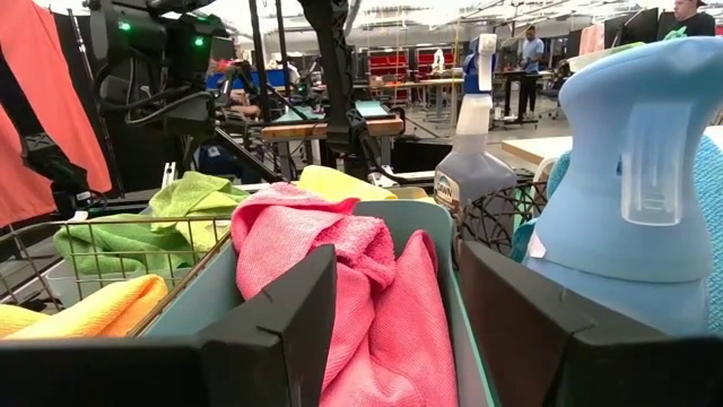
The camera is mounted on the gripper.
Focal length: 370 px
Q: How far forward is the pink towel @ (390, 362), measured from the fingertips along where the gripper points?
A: About 125 mm
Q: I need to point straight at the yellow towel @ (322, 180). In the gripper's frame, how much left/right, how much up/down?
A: 65 mm left; 96 mm down
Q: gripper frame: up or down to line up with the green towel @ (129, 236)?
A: Down
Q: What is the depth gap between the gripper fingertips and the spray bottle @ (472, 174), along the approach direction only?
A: About 326 mm
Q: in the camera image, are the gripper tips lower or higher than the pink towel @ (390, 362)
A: Higher
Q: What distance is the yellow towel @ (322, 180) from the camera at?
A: About 527 mm
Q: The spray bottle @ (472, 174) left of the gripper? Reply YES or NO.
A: NO
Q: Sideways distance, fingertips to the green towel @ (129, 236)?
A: 246 mm left
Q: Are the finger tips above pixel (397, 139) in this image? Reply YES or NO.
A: NO
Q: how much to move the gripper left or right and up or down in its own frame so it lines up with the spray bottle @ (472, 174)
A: 123 mm right; 64 mm down
